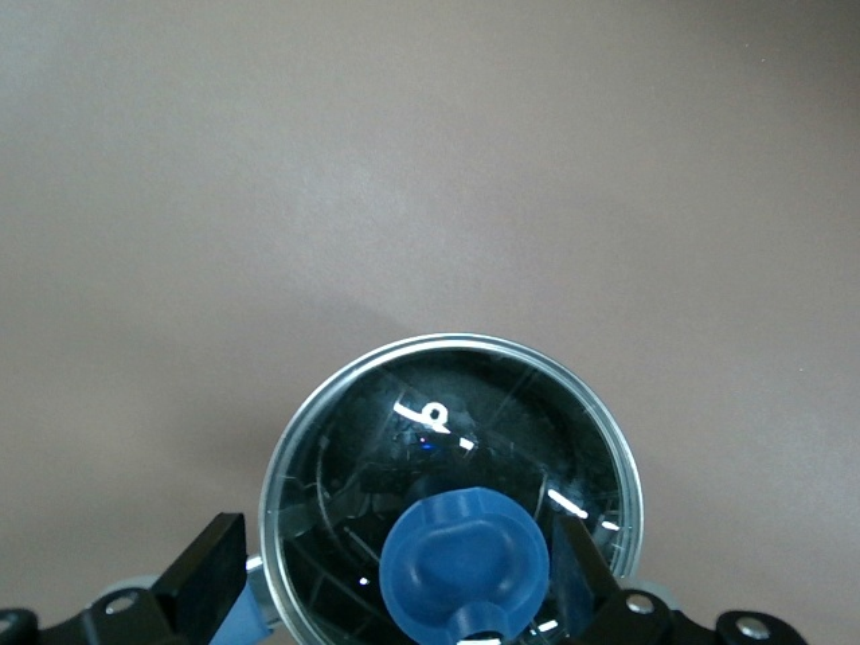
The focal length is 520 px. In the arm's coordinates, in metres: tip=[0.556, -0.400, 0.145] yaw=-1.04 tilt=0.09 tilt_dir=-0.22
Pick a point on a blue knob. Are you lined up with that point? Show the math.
Blue knob: at (464, 558)
Spot straight below the gripper: (402, 454)
Offset right in the picture ≈ 0.022 m
Offset up in the picture ≈ -0.021 m
Picture right, in the arm's axes = (cos(yaw), sin(yaw)) = (cos(-1.04), sin(-1.04)) = (0.506, -0.862)
Picture up, in the arm's axes = (-sin(yaw), cos(yaw)) = (0.862, 0.506)
Move = offset right * picture right + offset up * picture up = 0.022 * (0.506, -0.862) + (-0.021) * (0.862, 0.506) = (-0.007, -0.030) m
Target = tip + move = (0.556, -0.400) + (-0.007, -0.030) = (0.549, -0.430) m
Length of the move = sqrt((-0.007)^2 + (-0.030)^2) = 0.031 m
Lined up (within 0.02 m)? 0.031 >= 0.02, so no
